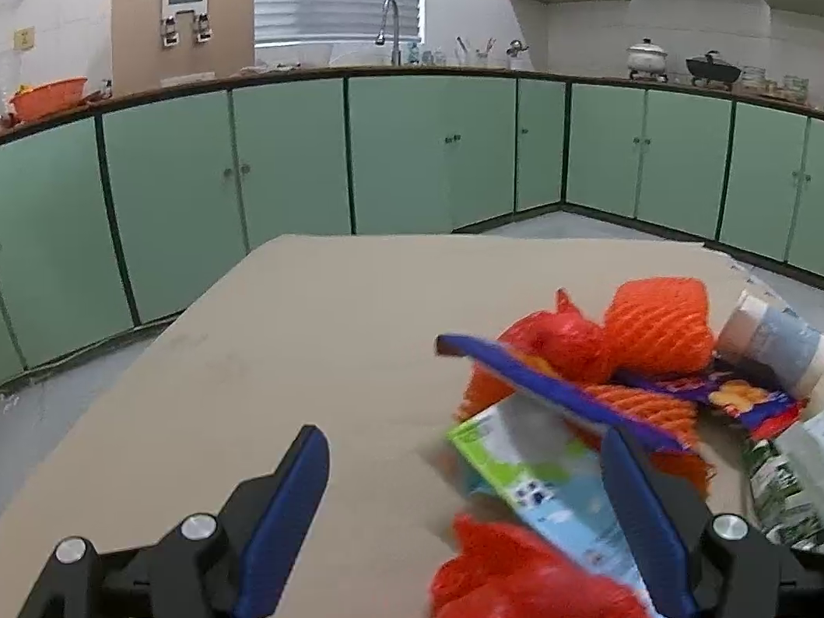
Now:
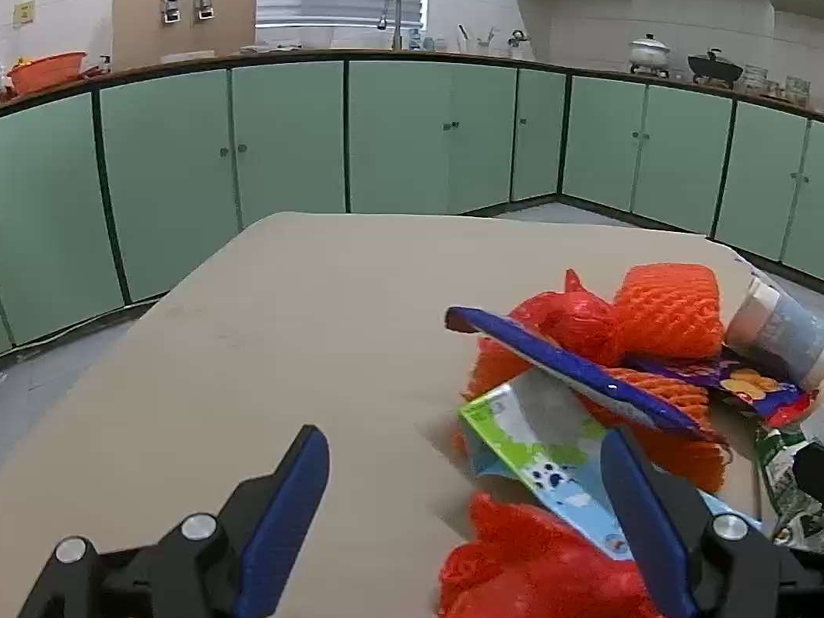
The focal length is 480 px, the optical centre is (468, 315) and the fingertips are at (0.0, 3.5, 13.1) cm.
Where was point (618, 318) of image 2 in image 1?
[607, 336]
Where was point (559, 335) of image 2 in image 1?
[548, 355]
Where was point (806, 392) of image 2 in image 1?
[796, 401]
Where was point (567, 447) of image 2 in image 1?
[551, 466]
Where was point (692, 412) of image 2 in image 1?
[680, 427]
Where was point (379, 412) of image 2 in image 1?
[374, 433]
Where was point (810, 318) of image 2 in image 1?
[799, 328]
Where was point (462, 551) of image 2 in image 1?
[451, 565]
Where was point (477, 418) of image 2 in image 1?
[465, 440]
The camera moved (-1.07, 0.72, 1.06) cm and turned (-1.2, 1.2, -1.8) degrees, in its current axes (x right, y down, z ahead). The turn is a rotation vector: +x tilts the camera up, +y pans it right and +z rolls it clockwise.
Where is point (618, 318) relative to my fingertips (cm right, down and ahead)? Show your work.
In image 1: (607, 336)
Lens distortion: too large to triangulate
Estimated depth ≈ 27.1 cm
Right of the camera ≈ 8.8 cm
Down from the camera ≈ 0.2 cm
From the fingertips = (right, down, depth) - fingertips = (8.8, 0.2, 27.1) - (0.0, 3.5, 13.1) = (8.8, -3.3, 14.0) cm
Between the fingers? no
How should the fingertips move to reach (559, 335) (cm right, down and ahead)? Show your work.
In image 1: (548, 355)
Lens distortion: small
Without the rotation = (548, 355) rotated by (1.2, -1.2, 1.8) degrees = (536, 347)
Shift in x = 536 - 559 = -23 px
Pixels from centre = 536 - 468 = 68 px
Depth = (focal length × move right - pixels from centre × move ahead) / shift = (480 × (-1.07) - 68 × 1.06) / (-23) = (-513.6 - 72.08) / (-23) = -585.68 / (-23) = 25.5 cm
Right of the camera = (x - centre x) × depth / focal length = (559 - 468) × 25.5 / 480 = 4.8 cm
Down from the camera = (y - centre y) × depth / focal length = (335 - 315) × 25.5 / 480 = 1.1 cm
From the fingertips = (right, down, depth) - fingertips = (4.8, 1.1, 25.5) - (0.0, 3.5, 13.1) = (4.8, -2.4, 12.4) cm
Between the fingers? no
